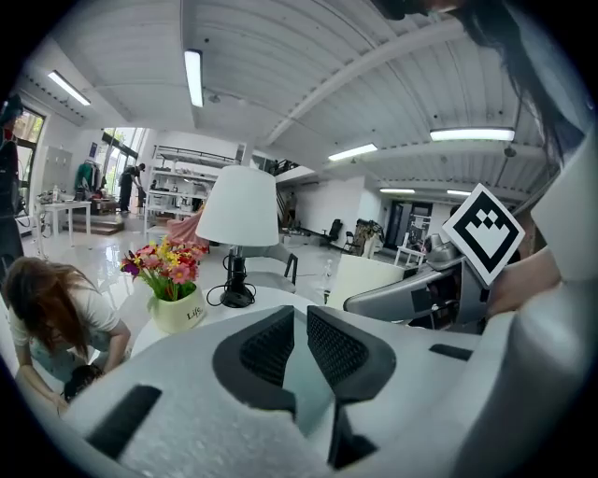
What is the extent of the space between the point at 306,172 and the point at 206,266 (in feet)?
14.487

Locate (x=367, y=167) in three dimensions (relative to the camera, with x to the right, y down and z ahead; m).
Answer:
(2.074, -2.156, 3.799)

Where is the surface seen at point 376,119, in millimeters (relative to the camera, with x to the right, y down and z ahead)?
(1324, -2052, 1839)

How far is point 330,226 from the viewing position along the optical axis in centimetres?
521.9

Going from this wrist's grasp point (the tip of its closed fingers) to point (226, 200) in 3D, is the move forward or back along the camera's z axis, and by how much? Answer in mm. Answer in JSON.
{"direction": "forward", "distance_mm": 161}

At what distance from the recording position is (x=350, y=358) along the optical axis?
61mm

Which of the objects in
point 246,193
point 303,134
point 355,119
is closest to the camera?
point 246,193

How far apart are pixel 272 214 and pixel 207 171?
3.830 metres

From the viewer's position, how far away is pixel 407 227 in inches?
194.73

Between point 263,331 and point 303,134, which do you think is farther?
point 303,134

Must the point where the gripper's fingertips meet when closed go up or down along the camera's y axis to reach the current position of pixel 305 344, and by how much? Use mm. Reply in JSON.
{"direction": "down", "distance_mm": 181}

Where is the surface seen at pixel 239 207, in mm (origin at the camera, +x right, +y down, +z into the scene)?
(-123, -63, 275)

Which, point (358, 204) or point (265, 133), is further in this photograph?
point (358, 204)

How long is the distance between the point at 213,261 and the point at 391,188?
5.477m

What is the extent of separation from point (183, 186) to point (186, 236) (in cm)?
171.8

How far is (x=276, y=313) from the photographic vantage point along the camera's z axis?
0.093 meters

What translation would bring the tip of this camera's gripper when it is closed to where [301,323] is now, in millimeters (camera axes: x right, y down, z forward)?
(-3, 173, 231)

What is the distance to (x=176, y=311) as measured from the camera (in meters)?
0.207

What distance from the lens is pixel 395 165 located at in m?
3.193

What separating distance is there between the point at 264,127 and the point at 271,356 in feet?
12.543

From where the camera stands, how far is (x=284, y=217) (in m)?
5.663

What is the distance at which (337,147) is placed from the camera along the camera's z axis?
3.131m

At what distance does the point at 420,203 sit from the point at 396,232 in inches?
63.35

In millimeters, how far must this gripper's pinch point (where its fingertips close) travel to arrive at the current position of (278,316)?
30

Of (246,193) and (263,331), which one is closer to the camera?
(263,331)

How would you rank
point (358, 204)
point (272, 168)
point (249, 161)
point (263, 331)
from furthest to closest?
1. point (272, 168)
2. point (358, 204)
3. point (249, 161)
4. point (263, 331)

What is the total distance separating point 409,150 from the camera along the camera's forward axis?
7.210ft
